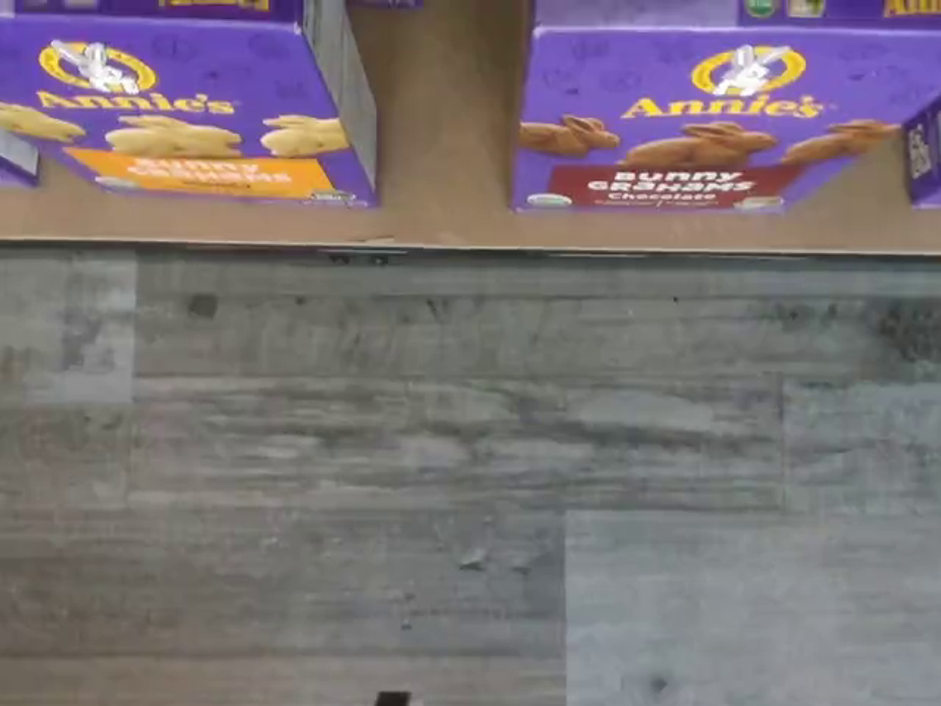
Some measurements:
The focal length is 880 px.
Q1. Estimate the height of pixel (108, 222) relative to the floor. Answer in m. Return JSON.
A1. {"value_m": 0.068}

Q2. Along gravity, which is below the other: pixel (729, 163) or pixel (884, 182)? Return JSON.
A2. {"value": "pixel (884, 182)"}

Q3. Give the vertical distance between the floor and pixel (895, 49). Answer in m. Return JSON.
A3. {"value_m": 0.258}

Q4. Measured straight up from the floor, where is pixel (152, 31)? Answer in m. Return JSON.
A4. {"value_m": 0.262}

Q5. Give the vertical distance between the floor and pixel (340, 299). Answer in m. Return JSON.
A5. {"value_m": 0.000}

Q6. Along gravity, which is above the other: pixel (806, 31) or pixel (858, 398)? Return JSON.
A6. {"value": "pixel (806, 31)"}

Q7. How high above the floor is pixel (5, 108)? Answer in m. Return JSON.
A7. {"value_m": 0.198}

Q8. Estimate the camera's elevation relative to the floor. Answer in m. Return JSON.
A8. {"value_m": 0.511}

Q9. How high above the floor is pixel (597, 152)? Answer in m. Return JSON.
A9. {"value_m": 0.167}

